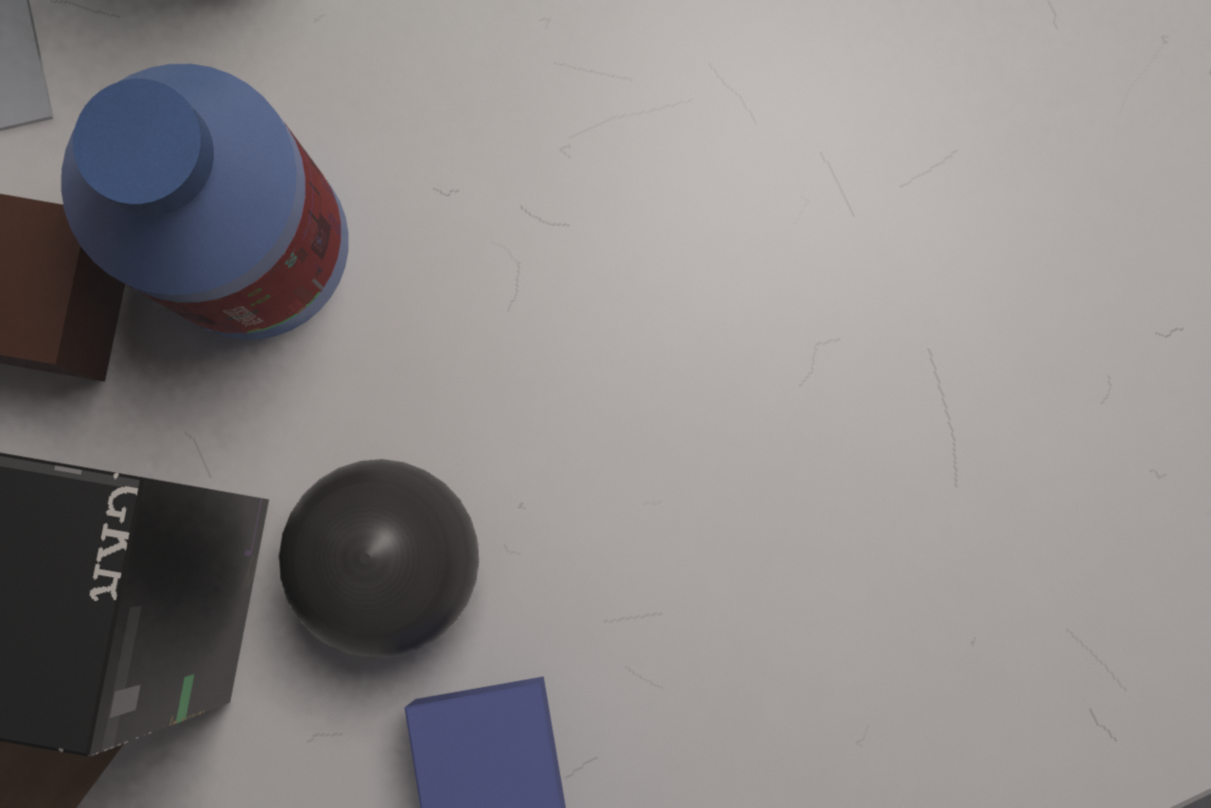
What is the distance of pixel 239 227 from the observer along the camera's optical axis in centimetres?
40.5

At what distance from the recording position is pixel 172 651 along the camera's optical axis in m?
0.409

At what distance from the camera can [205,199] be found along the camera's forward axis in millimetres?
395

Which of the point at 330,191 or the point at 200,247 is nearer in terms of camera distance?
the point at 200,247

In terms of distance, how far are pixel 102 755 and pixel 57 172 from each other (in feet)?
0.588

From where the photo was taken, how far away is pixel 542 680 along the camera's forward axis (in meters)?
0.476

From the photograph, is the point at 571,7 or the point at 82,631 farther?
the point at 571,7

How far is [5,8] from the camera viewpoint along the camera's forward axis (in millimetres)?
505

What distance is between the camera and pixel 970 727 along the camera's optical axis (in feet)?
1.595

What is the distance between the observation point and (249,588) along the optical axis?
48.5cm

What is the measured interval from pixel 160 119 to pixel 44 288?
0.098 metres

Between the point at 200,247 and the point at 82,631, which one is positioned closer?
the point at 82,631

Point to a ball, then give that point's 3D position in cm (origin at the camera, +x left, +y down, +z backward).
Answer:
[378,558], at (6.1, 4.2, -43.5)

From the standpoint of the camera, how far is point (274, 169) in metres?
0.410

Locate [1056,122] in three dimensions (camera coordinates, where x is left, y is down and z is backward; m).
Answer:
(-0.141, -0.088, -0.504)

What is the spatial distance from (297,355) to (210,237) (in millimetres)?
99

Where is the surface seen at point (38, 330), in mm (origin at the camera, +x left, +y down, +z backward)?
(159, -21, -452)

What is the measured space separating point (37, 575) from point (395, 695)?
0.503 ft
